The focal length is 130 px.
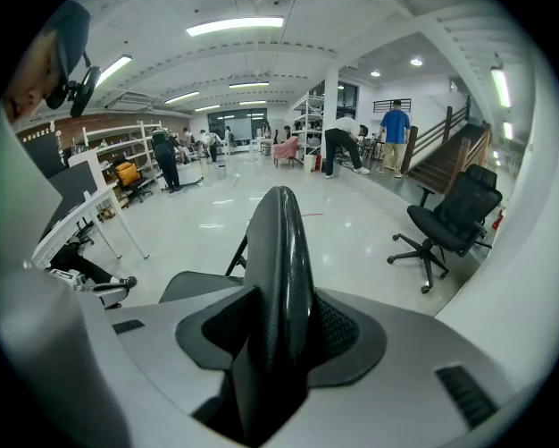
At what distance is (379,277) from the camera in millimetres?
866

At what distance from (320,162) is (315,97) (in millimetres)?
1702

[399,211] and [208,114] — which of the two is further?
[208,114]

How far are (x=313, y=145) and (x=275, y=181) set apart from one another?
176.9cm

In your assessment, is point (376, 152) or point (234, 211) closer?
point (234, 211)

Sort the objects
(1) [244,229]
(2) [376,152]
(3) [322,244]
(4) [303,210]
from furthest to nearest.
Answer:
(2) [376,152], (4) [303,210], (1) [244,229], (3) [322,244]

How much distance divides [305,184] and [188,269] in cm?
225.3

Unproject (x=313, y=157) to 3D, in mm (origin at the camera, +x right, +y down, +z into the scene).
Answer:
(851, -1644, 3070)

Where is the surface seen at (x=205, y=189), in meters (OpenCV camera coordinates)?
(-1.454, -0.680, 2.417)

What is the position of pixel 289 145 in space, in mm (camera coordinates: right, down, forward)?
(275, -2157, 3353)

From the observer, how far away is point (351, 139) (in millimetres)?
2054

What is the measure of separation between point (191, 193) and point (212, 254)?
1803 mm

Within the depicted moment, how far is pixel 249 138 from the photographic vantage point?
492.2cm

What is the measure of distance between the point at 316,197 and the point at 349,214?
594mm

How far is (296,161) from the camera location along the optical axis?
168.20 inches

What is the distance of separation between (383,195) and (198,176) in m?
3.704

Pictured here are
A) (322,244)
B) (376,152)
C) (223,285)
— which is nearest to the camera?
(223,285)

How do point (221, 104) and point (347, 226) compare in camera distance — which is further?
point (221, 104)

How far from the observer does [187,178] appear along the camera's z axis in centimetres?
257.3

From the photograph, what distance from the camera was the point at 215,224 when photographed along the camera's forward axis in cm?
147.4

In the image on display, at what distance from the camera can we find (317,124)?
316.0 cm

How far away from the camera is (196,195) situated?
7.137 feet

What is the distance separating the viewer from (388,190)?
1.568m
